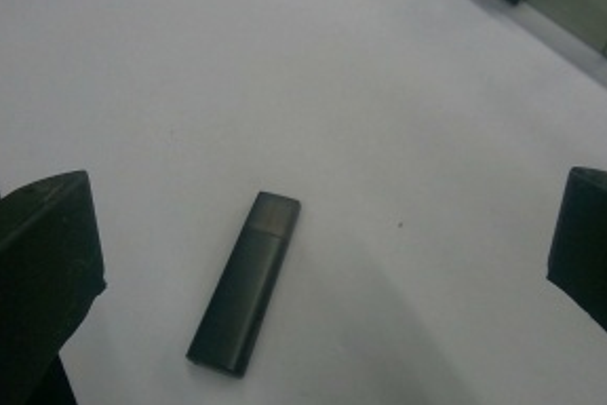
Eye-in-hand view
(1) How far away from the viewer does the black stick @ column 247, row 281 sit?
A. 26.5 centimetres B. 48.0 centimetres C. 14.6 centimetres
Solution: C.
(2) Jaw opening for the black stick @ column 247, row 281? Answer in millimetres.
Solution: 17 millimetres.
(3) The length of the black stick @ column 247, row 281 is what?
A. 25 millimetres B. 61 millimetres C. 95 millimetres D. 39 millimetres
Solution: B.
